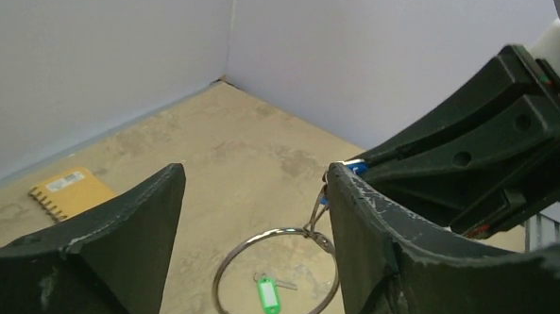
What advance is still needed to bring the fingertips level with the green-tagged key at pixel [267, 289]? 6.3 centimetres.
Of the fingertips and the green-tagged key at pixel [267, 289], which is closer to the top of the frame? The fingertips.
